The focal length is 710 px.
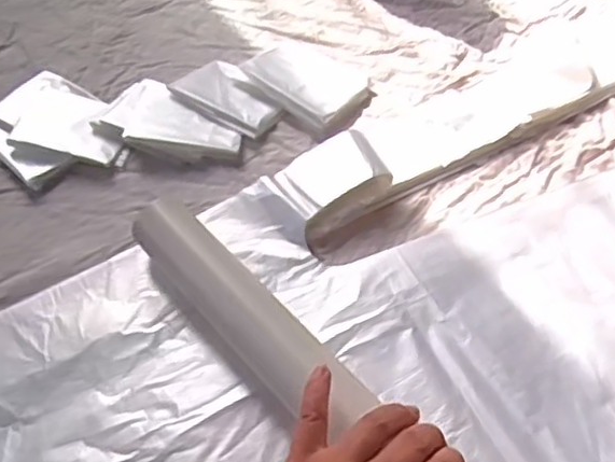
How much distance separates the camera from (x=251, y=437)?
409 mm

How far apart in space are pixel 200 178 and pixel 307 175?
3.31 inches

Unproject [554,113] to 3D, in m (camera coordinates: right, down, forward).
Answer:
(0.189, -0.090, 0.537)

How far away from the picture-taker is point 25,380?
436 millimetres

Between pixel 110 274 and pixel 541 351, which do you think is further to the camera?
pixel 110 274

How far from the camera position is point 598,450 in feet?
1.280

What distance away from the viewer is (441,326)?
442mm

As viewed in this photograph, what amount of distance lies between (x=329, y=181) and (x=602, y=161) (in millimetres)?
205

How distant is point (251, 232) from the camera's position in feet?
1.588

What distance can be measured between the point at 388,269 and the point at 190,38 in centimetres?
30.0

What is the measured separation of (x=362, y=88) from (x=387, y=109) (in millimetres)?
28

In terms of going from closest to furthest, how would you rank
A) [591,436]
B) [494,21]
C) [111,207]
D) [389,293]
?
1. [591,436]
2. [389,293]
3. [111,207]
4. [494,21]

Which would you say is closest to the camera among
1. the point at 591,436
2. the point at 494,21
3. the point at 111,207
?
the point at 591,436

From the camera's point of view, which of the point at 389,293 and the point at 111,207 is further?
the point at 111,207

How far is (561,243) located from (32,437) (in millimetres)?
352

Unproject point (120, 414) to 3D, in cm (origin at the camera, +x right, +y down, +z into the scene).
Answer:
(-11.0, 10.7, 42.1)

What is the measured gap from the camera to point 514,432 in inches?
15.79

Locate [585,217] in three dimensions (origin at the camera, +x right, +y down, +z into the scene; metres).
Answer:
(0.192, -0.010, 0.483)

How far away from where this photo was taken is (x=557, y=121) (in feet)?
1.768

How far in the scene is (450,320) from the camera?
1.457 feet

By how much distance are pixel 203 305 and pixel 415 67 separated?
282 millimetres

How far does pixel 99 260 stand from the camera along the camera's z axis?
48.9cm

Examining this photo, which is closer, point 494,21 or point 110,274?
point 110,274
